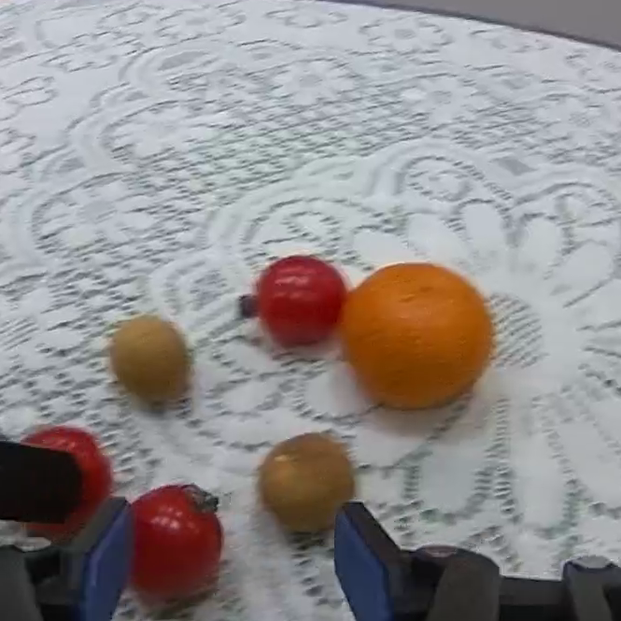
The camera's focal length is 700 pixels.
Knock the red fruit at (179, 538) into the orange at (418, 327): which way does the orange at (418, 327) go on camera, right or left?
Right
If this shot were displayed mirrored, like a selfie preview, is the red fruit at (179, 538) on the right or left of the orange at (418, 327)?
Right
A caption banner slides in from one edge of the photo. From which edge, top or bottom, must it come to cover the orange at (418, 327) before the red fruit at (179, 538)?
Top
